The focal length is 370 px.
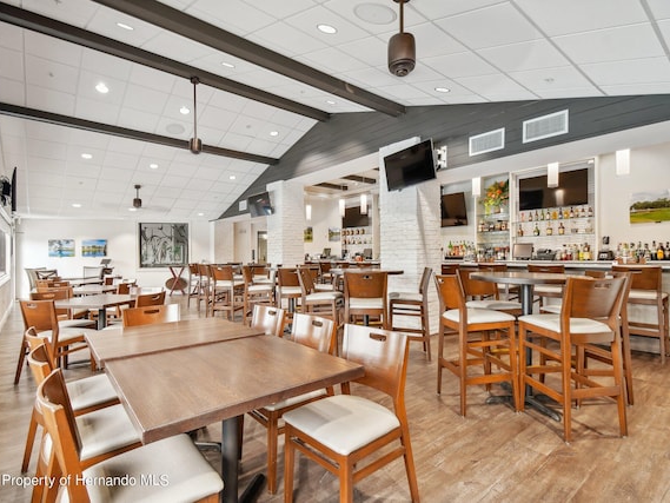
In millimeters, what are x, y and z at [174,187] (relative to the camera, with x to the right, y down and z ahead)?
(-4282, -1700, 9723)

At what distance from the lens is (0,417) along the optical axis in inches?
108

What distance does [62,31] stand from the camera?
4007mm

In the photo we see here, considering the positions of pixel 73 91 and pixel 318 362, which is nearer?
pixel 318 362

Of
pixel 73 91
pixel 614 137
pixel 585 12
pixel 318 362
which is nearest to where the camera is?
pixel 318 362

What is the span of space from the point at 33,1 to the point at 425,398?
545 cm

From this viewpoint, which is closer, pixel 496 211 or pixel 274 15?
pixel 274 15

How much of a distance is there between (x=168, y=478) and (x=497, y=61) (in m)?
3.95

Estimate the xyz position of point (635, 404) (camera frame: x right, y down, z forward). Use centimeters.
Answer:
(229, 117, 282)

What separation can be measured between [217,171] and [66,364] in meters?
6.19

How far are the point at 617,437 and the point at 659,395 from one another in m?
1.09

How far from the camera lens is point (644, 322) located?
436 centimetres

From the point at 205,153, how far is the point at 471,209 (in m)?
6.28

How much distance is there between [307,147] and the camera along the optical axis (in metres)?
7.78

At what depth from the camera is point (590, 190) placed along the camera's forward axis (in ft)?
22.9

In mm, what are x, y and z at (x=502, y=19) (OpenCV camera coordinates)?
(1236, -1718, 2726)

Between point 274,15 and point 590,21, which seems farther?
point 274,15

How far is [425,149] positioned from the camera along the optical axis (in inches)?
196

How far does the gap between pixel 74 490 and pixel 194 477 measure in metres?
0.35

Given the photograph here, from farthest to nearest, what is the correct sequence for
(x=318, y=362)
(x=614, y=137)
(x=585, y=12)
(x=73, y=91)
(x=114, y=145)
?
(x=114, y=145) → (x=73, y=91) → (x=614, y=137) → (x=585, y=12) → (x=318, y=362)

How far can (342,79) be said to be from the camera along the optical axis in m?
4.78

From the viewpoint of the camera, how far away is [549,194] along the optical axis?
736 cm

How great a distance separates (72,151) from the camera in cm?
754
